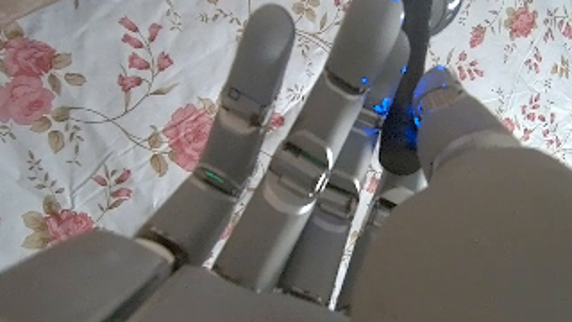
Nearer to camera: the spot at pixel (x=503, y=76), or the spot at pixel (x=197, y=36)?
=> The spot at pixel (x=197, y=36)
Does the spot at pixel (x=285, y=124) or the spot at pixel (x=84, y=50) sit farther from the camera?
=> The spot at pixel (x=285, y=124)
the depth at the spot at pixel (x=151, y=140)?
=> 59.1 cm
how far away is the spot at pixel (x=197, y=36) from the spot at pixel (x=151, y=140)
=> 15.3 cm
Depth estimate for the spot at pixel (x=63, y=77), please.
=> 55.6 cm
